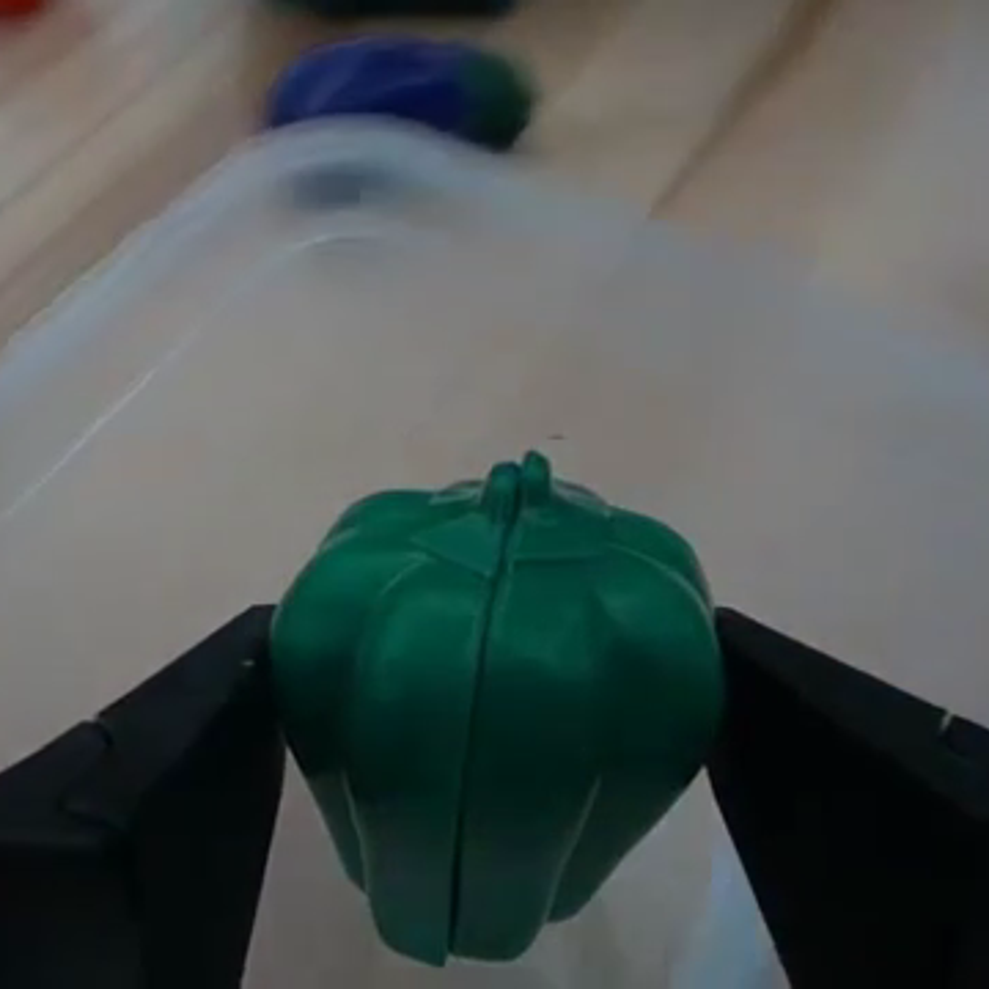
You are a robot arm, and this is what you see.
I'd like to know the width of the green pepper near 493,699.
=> 0.044 m
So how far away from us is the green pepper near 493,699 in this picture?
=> 0.078 m
